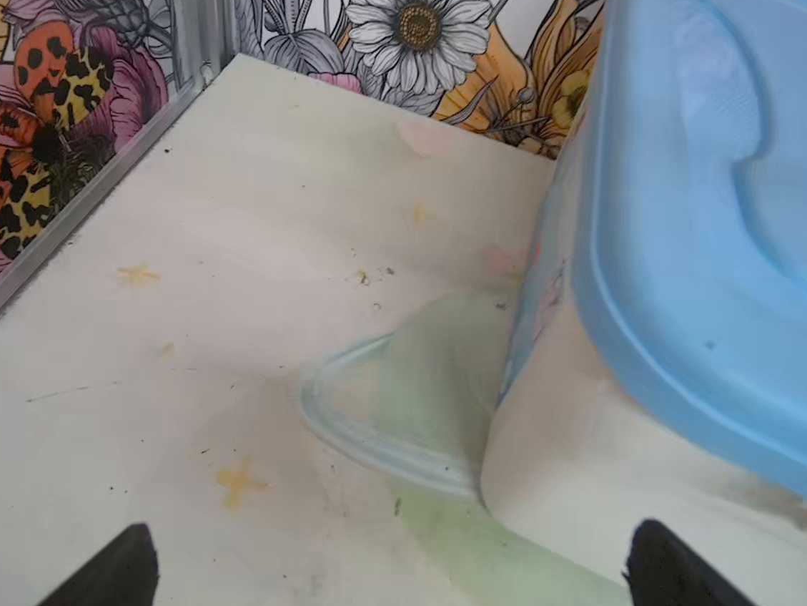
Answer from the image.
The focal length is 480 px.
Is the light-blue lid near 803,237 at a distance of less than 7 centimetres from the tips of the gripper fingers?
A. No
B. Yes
A
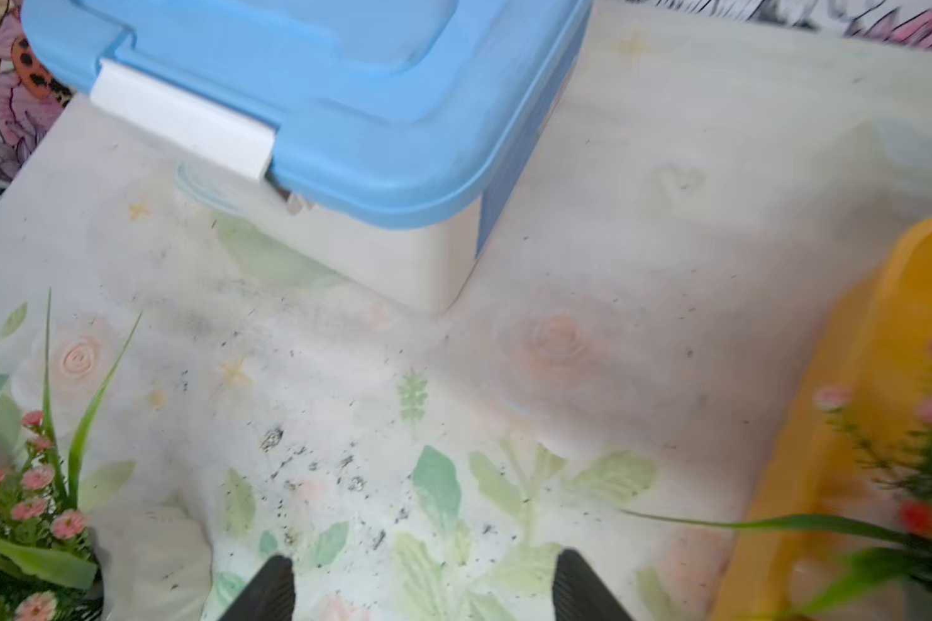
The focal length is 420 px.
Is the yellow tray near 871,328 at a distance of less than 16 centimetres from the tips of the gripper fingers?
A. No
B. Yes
A
